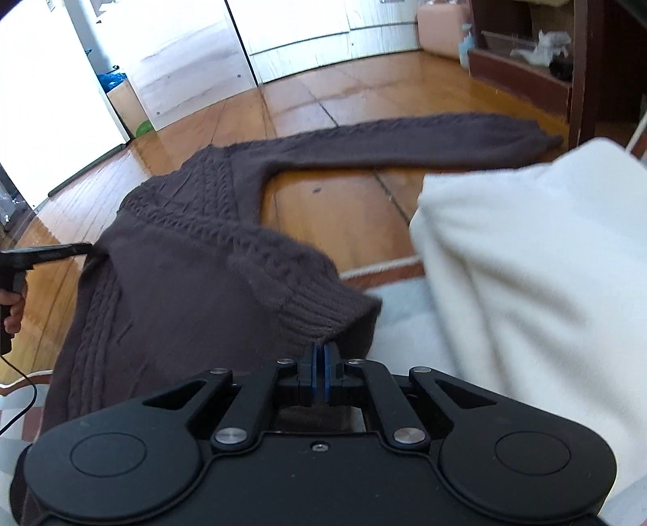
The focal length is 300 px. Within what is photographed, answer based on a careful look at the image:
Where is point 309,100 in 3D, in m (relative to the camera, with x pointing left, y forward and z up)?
(0.012, 0.690, 0.468)

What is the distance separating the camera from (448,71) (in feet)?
2.200

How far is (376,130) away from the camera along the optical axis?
18.17 inches

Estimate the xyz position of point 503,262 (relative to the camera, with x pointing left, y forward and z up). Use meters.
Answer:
(-0.127, 0.175, 0.012)

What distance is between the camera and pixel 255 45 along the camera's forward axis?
838 mm

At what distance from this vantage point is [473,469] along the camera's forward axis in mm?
43

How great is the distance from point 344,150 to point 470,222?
28.6cm

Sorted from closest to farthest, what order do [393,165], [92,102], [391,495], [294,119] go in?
[391,495]
[393,165]
[294,119]
[92,102]

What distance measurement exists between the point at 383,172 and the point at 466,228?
0.215m

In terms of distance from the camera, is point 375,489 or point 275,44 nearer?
point 375,489

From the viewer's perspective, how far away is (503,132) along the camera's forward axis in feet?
1.270

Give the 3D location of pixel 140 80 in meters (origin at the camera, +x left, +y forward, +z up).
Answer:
(0.644, 0.805, 0.743)

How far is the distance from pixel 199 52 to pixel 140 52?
0.237 meters

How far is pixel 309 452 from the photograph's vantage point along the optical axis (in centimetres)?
5.3

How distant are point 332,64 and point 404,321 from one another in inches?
43.73

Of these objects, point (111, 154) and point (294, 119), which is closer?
point (294, 119)

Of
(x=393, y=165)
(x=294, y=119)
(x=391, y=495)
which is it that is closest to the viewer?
(x=391, y=495)

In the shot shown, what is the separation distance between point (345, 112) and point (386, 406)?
0.638 meters

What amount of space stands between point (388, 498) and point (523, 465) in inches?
1.12

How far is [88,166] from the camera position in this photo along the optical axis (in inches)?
40.72

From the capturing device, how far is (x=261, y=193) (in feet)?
1.363

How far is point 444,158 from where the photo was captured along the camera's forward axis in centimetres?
36.9
